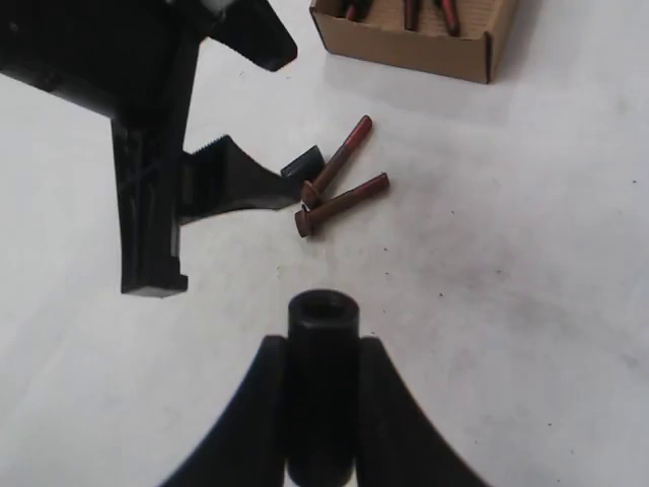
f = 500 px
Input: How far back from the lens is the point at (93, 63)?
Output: 6.8 inches
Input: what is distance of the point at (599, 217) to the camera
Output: 10.6 inches
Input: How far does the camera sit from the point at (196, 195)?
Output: 8.3 inches
